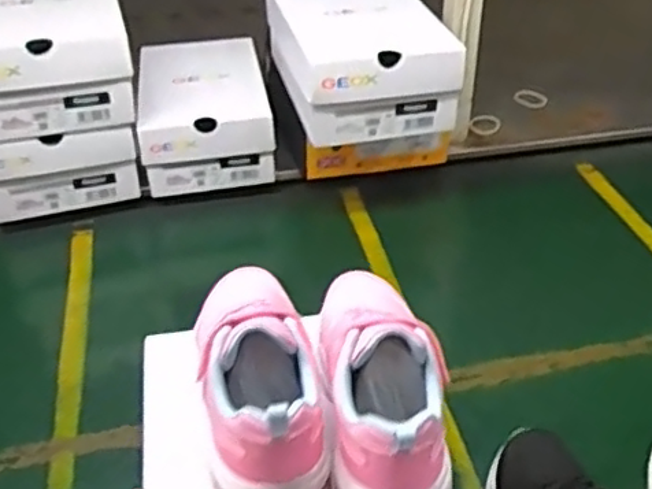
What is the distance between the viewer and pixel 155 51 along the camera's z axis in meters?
1.141

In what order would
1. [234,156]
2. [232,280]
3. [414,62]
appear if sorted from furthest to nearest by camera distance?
[234,156] → [414,62] → [232,280]

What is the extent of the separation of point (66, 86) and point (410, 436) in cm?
61.2

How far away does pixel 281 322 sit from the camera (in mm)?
546

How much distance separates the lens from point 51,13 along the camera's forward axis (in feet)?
3.206

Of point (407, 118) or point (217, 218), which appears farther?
point (217, 218)

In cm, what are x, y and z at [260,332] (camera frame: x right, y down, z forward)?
(-4.3, 5.8, 52.4)

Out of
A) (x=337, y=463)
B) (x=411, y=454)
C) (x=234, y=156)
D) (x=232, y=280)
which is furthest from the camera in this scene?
(x=234, y=156)

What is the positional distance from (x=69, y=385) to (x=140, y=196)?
11.95 inches

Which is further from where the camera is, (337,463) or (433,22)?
(433,22)

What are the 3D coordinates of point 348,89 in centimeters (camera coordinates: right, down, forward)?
(2.5, -17.2, 84.6)

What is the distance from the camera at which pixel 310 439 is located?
1.645 feet

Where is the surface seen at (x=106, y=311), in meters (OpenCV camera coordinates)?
(-0.296, 0.089, 1.061)

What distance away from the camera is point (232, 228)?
1059mm

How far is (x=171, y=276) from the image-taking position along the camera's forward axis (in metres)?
1.068

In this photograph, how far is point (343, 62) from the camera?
2.729 ft

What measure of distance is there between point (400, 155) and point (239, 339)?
1.809ft

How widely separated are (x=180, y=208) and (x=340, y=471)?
58.3cm

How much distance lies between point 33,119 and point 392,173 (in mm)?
473

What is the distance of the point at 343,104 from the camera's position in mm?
856

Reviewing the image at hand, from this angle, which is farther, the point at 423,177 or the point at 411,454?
the point at 423,177

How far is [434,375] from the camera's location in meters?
0.530

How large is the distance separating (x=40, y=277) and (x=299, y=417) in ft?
2.049
